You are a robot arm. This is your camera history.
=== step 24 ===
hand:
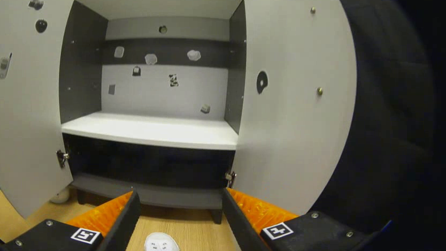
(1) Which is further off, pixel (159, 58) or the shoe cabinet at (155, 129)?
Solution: Pixel (159, 58).
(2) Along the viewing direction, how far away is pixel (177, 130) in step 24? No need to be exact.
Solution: 465mm.
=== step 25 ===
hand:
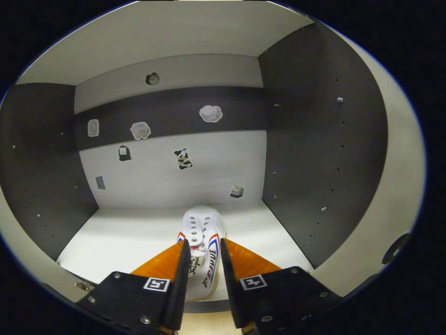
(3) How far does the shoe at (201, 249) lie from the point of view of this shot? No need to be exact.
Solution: 203mm.
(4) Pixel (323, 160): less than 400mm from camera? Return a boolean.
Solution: True
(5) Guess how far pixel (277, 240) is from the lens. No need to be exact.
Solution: 257mm.
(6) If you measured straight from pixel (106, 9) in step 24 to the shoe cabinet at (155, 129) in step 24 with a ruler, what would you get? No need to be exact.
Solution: 530mm.
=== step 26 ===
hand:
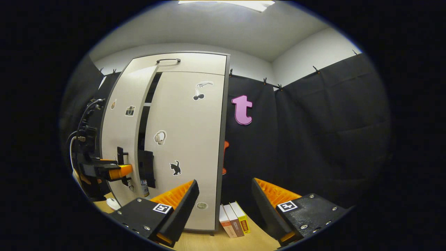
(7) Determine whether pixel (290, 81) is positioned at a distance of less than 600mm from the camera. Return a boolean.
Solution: False
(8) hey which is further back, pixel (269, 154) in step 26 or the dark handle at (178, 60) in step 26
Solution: Pixel (269, 154) in step 26.
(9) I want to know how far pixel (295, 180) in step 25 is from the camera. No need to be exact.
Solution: 249mm.
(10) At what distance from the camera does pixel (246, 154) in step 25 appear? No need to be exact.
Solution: 356mm.
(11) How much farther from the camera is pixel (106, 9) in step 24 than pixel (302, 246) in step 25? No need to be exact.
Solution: 152mm.
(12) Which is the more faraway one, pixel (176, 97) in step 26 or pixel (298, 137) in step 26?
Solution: Pixel (298, 137) in step 26.
